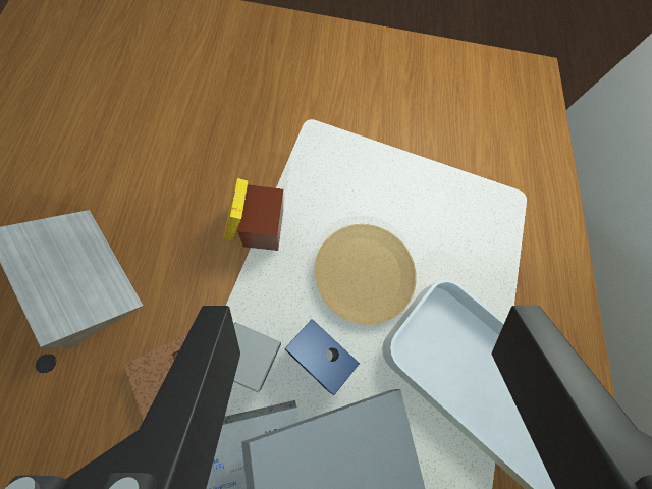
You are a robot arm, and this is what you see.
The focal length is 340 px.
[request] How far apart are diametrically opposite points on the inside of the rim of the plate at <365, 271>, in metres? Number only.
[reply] 0.13
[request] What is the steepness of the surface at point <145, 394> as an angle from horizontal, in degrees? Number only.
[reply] 0
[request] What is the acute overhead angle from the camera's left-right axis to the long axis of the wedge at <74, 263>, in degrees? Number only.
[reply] 55
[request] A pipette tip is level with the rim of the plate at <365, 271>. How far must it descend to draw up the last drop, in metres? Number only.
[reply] 0.01
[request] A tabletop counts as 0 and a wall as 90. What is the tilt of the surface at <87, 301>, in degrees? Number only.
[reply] 30
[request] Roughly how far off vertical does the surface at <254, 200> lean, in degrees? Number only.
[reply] 90
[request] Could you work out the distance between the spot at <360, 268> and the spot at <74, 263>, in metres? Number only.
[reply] 0.34
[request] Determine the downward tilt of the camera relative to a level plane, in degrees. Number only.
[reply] 70
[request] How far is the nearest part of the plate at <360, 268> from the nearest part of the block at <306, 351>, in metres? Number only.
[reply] 0.03
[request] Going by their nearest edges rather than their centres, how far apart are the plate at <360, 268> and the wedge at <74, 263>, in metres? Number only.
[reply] 0.21
